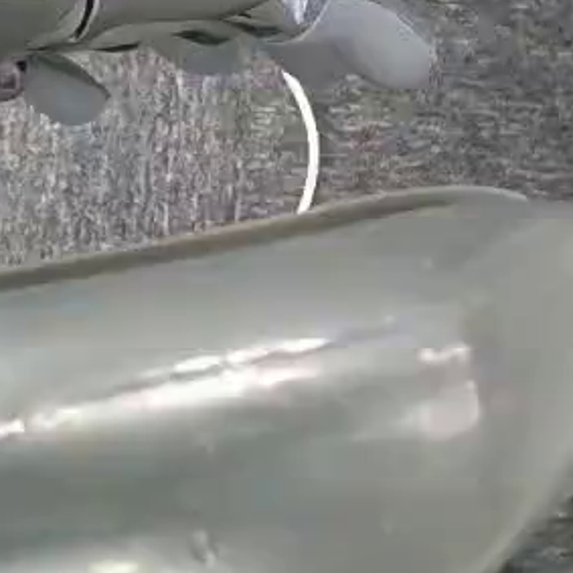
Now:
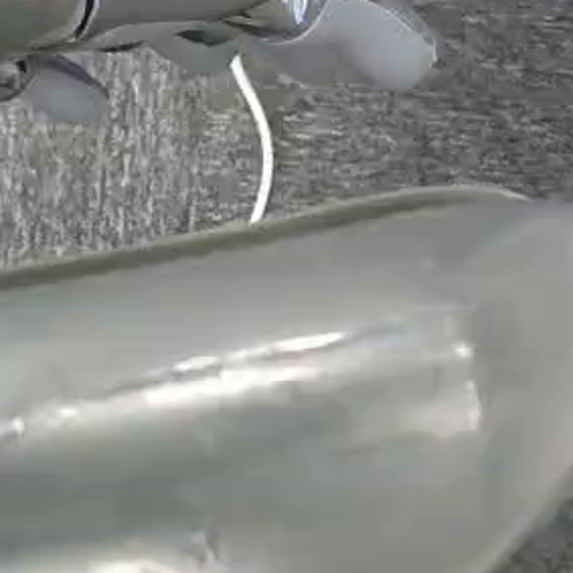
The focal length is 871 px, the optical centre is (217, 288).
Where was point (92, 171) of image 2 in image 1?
[136, 166]
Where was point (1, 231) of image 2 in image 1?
[45, 228]
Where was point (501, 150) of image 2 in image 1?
[553, 139]
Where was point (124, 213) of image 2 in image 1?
[169, 209]
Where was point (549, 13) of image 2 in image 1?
out of view
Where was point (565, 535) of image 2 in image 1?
out of view
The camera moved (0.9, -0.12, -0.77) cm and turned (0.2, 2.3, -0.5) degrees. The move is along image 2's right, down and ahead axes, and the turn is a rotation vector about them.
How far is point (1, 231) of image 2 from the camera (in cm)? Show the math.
Match in image 1: (45, 228)
Lens distortion: small
Corrected for the turn = (45, 228) rotated by (-0.2, -2.3, 0.5) degrees = (9, 229)
Disparity in x = 9 - 1 = 8 px, too small to triangulate
Estimated depth ≈ 71.3 cm
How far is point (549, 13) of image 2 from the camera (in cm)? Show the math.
Match in image 1: out of view, so can't triangulate
Estimated depth ≈ 69.7 cm
